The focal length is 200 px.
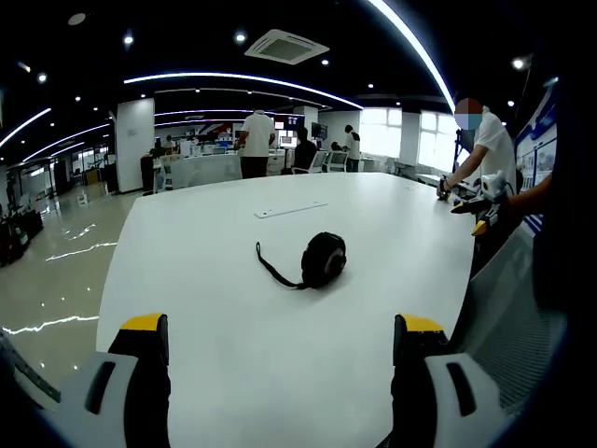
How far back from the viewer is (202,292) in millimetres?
311

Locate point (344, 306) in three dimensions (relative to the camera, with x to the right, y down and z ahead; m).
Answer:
(0.093, 0.132, 0.300)

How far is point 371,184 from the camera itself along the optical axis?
1.324m

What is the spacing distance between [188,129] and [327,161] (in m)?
4.876

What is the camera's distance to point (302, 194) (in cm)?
92.8

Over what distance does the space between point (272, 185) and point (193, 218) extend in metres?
0.582

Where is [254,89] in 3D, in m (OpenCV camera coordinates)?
(-0.997, -3.953, 4.552)

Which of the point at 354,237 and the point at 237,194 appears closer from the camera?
the point at 354,237

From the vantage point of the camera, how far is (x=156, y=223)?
56.3 cm

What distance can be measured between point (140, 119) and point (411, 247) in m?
6.048

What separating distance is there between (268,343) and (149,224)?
0.579 meters

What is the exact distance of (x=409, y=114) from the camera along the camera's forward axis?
14.469 ft

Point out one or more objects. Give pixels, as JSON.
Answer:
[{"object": "thin black cord strap", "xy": [275, 271]}]

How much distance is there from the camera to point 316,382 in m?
0.180

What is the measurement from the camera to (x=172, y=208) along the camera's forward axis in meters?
0.698

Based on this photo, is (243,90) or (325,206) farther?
(243,90)

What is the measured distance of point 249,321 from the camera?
0.266 metres

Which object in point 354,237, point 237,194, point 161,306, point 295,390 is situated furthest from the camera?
point 237,194
